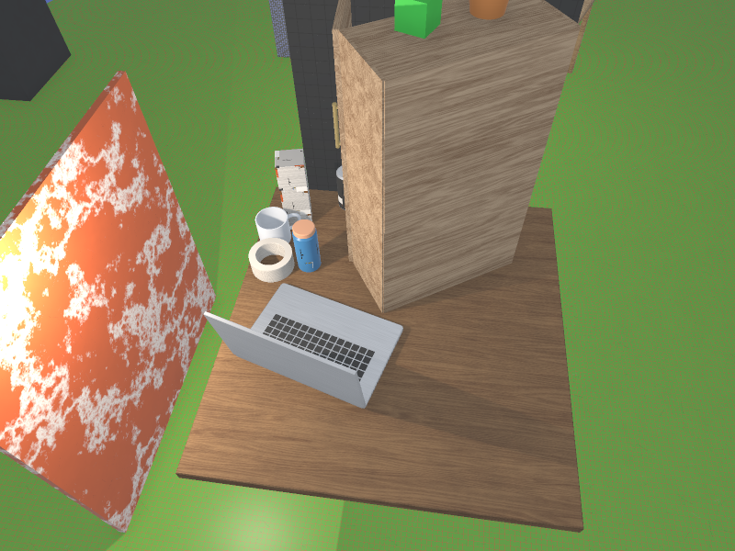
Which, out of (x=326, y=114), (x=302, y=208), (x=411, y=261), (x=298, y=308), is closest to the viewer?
(x=411, y=261)

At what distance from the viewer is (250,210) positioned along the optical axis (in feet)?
8.052

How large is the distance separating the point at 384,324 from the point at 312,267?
0.815 feet

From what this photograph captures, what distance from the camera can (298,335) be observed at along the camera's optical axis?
4.219 ft

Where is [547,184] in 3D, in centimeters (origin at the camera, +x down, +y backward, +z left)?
(-42.2, -252.2, -82.8)

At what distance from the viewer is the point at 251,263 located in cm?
138.2

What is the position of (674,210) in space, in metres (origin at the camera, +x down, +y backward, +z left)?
(-0.284, -2.399, -1.348)

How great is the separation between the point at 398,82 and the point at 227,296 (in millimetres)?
1488

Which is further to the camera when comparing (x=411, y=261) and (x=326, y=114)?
(x=326, y=114)

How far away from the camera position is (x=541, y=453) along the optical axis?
1114 mm

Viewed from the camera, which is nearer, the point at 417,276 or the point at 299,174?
the point at 417,276

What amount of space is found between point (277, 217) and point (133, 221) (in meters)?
0.399

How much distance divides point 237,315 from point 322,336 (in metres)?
0.227

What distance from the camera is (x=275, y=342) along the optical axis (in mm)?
1044

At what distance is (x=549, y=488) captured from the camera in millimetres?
1071

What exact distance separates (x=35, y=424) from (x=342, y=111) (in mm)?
937

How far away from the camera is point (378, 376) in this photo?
1.217m

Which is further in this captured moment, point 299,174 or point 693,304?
point 693,304

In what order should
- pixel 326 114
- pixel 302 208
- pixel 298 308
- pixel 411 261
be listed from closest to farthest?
pixel 411 261
pixel 298 308
pixel 302 208
pixel 326 114

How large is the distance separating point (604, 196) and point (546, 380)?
5.026ft

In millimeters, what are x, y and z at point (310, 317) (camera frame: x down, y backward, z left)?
(101, -1319, 136)

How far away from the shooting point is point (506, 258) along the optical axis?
4.587 ft

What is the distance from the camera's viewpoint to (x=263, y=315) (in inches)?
52.17
